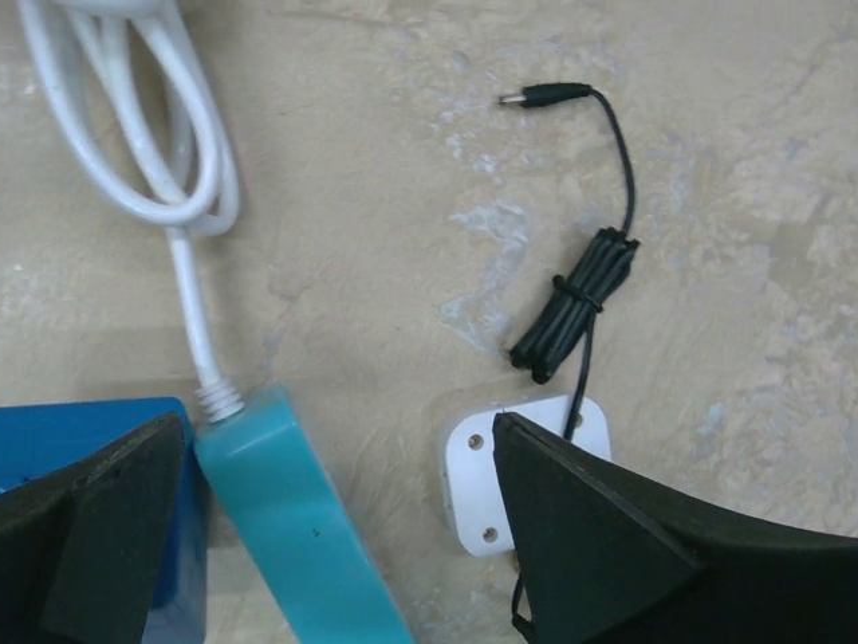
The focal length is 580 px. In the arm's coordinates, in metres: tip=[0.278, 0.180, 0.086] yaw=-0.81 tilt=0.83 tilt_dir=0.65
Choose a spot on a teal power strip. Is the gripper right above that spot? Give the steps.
Teal power strip: pixel (298, 535)
Going straight down, the gripper lands at: (317, 400)
Gap right in the image ≈ -0.009 m
Gap up in the image ≈ -0.037 m
Image right, in the arm's axes = (cos(yaw), sin(yaw)) = (cos(-0.81), sin(-0.81)) = (0.689, -0.724)
Image up, in the arm's axes = (-sin(yaw), cos(yaw)) = (0.724, 0.689)
Move = gap right × image right + gap up × image up = -0.009 × (0.689, -0.724) + (-0.037) × (0.724, 0.689) = (-0.033, -0.019) m
New position = tip + move = (0.278, 0.180) + (-0.033, -0.019) = (0.245, 0.161) m
Length of the move = √((-0.033)² + (-0.019)²) = 0.038 m
Lined up (within 0.02 m)? 0.038 ≥ 0.02, so no
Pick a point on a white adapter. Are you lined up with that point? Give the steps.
White adapter: pixel (477, 483)
Going straight down, the gripper lands at: (317, 400)
Gap right in the image ≈ 0.059 m
Gap up in the image ≈ -0.030 m
Image right, in the arm's axes = (cos(yaw), sin(yaw)) = (cos(-0.81), sin(-0.81)) = (0.689, -0.724)
Image up, in the arm's axes = (-sin(yaw), cos(yaw)) = (0.724, 0.689)
Move = gap right × image right + gap up × image up = 0.059 × (0.689, -0.724) + (-0.030) × (0.724, 0.689) = (0.019, -0.063) m
New position = tip + move = (0.278, 0.180) + (0.019, -0.063) = (0.297, 0.117) m
Length of the move = √(0.019² + (-0.063)²) = 0.066 m
Lined up (within 0.02 m)? 0.066 ≥ 0.02, so no
